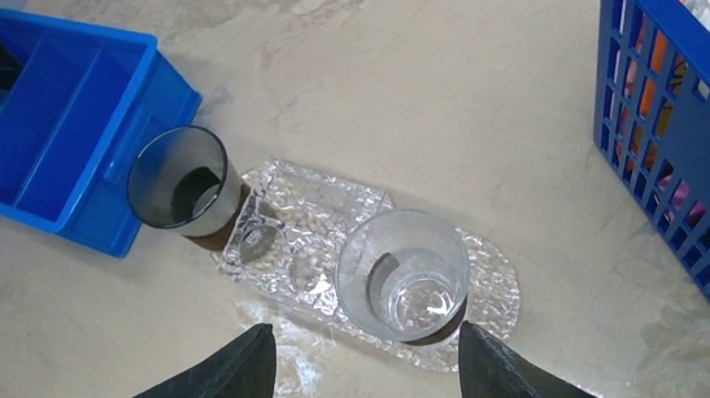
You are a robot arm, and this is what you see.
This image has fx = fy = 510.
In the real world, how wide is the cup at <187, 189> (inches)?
3

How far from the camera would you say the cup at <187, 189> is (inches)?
17

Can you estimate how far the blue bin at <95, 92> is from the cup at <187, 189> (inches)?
7

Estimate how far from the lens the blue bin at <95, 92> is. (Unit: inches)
20

